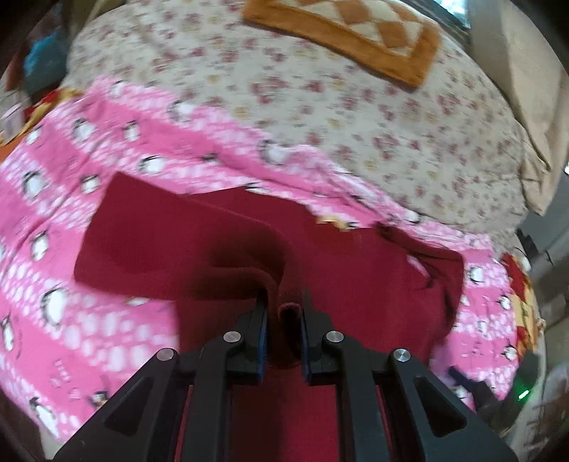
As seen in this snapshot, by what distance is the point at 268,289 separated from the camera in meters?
0.108

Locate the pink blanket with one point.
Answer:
(71, 320)

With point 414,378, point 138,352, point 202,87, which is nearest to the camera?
point 414,378

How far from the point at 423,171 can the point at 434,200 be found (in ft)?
0.231

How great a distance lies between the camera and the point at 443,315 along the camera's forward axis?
0.282 meters

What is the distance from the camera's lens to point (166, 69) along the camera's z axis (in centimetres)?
30.3

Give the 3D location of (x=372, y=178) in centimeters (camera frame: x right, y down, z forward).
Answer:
(16.6, -11.4, 38.2)

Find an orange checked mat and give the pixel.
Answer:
(355, 32)

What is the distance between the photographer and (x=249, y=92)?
33.3cm

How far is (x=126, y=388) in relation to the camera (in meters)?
0.043

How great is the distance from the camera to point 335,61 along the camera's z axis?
30.9cm

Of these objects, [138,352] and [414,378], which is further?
[138,352]

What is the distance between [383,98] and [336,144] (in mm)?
161

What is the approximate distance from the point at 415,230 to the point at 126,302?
1.672 feet

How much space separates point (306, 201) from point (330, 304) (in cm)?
18.7

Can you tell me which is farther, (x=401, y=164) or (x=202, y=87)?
(x=401, y=164)

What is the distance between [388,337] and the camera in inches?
8.88

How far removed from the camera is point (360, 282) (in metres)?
0.282

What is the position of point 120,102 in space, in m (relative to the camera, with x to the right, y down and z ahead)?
(-0.327, -0.272, 0.279)
